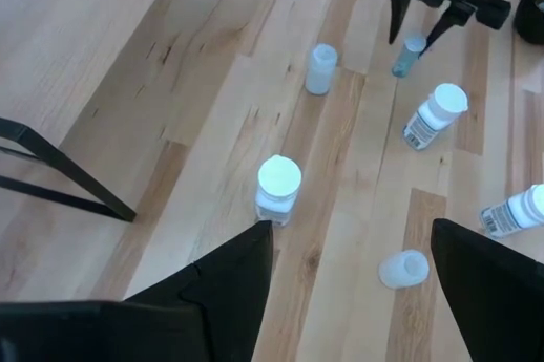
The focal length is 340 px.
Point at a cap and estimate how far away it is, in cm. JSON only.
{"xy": [279, 173], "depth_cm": 30.5}
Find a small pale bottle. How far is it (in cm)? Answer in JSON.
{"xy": [415, 41], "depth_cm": 43.5}
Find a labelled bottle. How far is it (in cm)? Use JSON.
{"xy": [323, 54], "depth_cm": 39.7}
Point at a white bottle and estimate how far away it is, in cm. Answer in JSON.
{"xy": [445, 105], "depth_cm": 36.8}
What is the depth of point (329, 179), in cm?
40.4
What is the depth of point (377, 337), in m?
0.347
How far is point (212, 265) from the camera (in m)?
0.073
